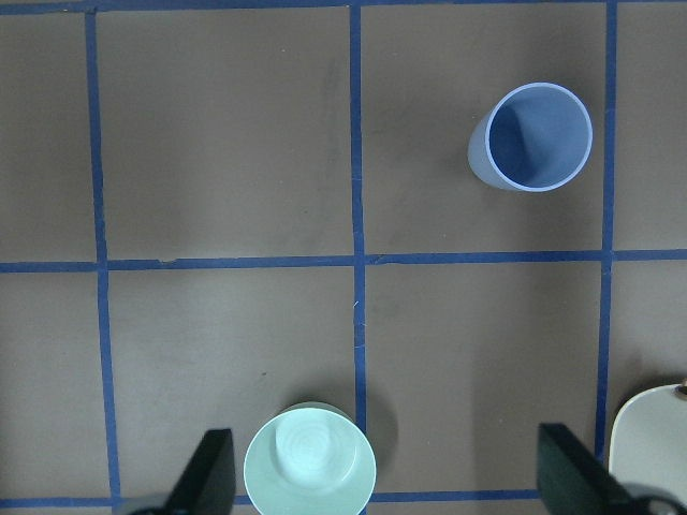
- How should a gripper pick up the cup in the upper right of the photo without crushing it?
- Grip its sides gently
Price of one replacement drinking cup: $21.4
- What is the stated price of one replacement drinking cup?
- One replacement drinking cup costs $21.4.
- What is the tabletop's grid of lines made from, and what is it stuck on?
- Blue tape on a grey-brown surface
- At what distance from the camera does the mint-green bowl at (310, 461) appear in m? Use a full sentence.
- In camera coordinates, the mint-green bowl at (310, 461) has a depth of 0.488 m.
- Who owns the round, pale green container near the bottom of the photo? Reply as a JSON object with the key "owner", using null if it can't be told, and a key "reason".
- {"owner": null, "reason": "The photo doesn't show who owns it."}
